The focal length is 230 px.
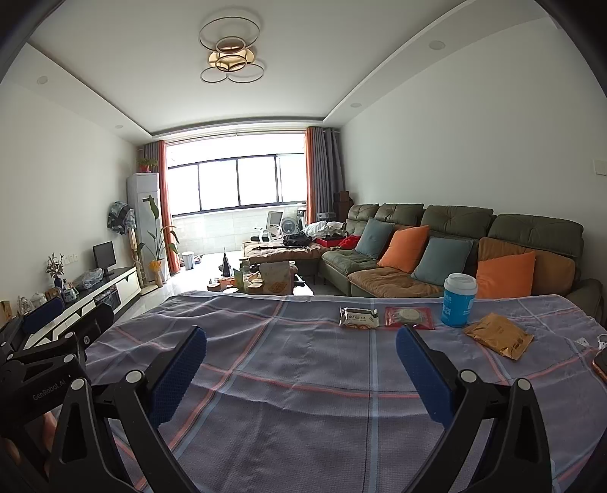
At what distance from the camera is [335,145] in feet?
11.766

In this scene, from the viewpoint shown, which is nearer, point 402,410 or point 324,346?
point 402,410

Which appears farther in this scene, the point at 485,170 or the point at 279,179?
the point at 279,179

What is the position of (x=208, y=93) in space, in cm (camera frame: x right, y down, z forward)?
(-103.8, -190.5, 198.6)

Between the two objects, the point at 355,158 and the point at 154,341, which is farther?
the point at 355,158

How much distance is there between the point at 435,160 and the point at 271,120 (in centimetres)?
249.8

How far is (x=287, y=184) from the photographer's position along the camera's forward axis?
436.3cm

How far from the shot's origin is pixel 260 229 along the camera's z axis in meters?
4.397

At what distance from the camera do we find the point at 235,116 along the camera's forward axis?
2.858m

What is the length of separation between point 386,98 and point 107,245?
12.452 feet

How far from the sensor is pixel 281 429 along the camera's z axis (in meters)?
0.166

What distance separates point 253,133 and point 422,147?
2728 millimetres

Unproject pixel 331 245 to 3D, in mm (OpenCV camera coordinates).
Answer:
(348, -179, 2598)

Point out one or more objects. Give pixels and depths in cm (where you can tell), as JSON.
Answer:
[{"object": "cloth-covered table", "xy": [303, 417], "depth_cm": 18.0}, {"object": "gold foil pouch", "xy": [497, 335]}, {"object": "green sofa", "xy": [460, 221], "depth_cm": 133.7}, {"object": "red packet", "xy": [410, 317], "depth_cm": 33.8}, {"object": "cluttered coffee table", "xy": [265, 282], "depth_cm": 119.9}, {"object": "white lid", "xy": [460, 283], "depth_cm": 28.4}]

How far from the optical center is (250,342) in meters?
0.311

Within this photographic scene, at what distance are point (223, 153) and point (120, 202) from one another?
7.243ft

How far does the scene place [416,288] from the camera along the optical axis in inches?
50.23

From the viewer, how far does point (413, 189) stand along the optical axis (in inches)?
82.00
